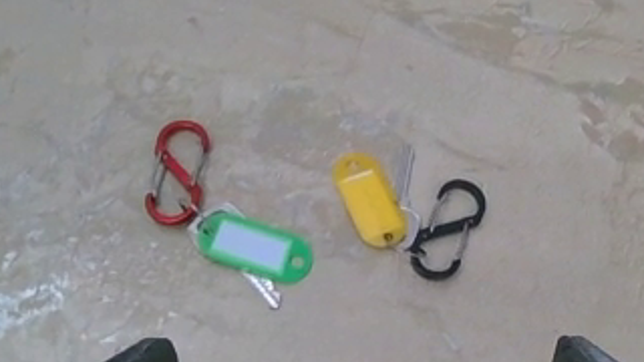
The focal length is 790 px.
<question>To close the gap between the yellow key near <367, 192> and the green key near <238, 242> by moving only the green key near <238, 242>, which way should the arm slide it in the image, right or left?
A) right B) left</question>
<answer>A)</answer>
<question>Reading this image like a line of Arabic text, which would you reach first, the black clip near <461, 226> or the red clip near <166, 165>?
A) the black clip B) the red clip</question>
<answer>A)</answer>
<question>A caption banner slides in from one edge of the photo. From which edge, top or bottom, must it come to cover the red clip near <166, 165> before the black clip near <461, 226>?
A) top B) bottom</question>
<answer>A)</answer>
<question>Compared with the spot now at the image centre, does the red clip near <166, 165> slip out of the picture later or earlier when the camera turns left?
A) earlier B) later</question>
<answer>B)</answer>
